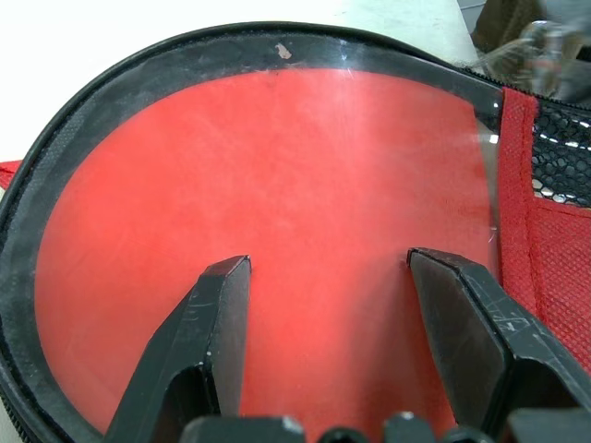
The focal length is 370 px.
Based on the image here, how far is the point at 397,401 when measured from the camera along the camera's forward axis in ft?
0.30

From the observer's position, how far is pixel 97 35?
165 millimetres

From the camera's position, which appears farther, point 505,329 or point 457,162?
point 457,162

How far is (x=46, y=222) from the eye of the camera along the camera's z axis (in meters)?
0.11

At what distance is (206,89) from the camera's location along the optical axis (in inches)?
5.67

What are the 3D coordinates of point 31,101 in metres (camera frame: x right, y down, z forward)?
(-0.104, -0.048, 0.140)

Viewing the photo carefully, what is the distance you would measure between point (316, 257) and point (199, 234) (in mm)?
37

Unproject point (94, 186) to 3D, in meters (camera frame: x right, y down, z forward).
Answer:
(-0.067, -0.012, 0.120)

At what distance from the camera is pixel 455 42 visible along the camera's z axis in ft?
0.56

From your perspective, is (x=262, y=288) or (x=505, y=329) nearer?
(x=505, y=329)

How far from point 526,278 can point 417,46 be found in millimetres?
119

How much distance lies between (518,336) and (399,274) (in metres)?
0.05

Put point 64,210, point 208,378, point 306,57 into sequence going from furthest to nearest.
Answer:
1. point 306,57
2. point 64,210
3. point 208,378

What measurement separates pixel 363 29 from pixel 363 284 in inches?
5.16

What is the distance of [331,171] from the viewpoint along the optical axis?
0.13 meters

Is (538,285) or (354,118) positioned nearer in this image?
(538,285)

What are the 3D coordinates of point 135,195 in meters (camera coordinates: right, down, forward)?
(-0.054, -0.009, 0.121)

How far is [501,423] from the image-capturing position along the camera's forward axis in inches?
2.52

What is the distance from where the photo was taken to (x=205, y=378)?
0.06 m

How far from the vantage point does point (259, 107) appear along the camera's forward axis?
0.461 ft

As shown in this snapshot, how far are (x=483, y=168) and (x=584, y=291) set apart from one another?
5.0 cm

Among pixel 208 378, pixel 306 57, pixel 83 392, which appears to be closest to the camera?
pixel 208 378
